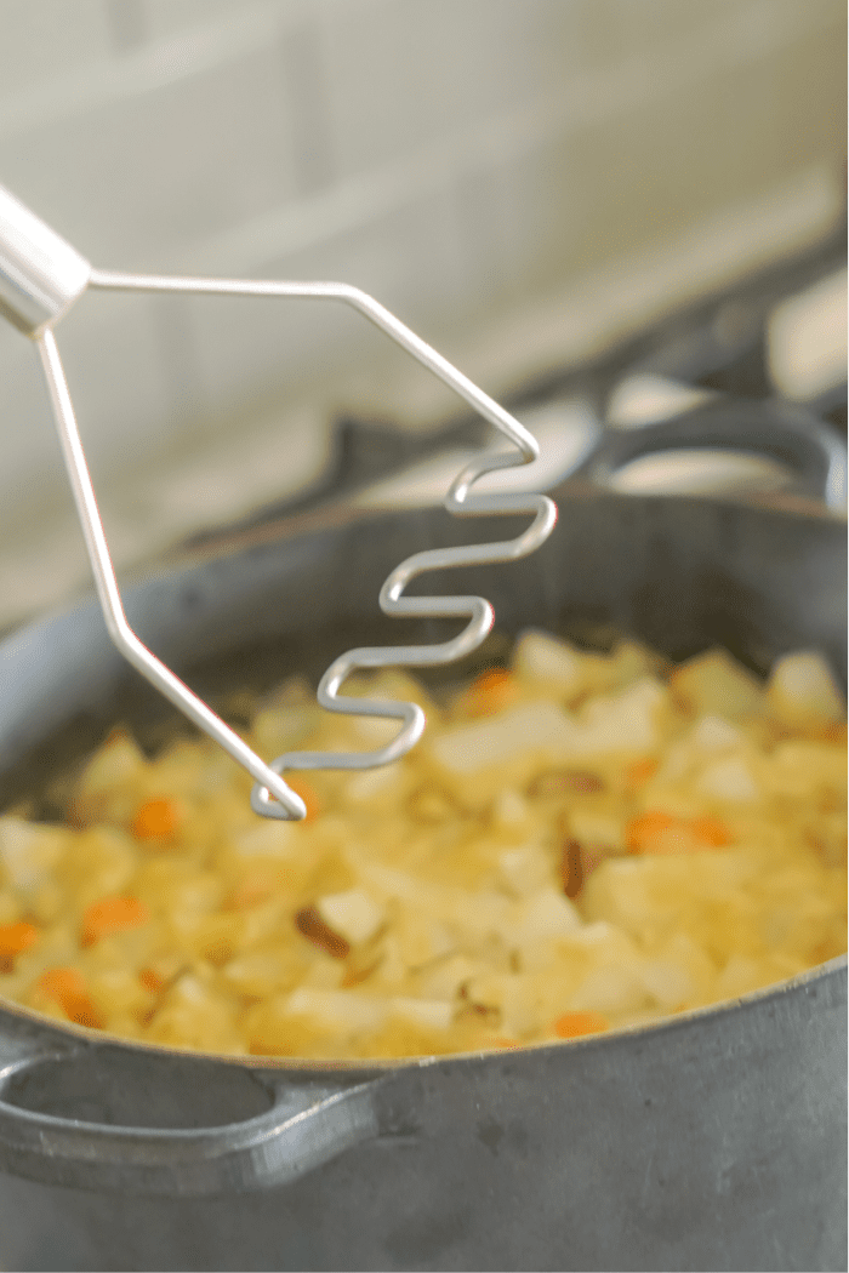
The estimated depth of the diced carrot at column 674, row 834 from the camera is 20.9 in.
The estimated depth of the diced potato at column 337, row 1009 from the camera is 18.5 in.
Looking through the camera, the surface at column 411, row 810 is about 22.4 in away.
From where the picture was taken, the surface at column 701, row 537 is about 23.7 in away.
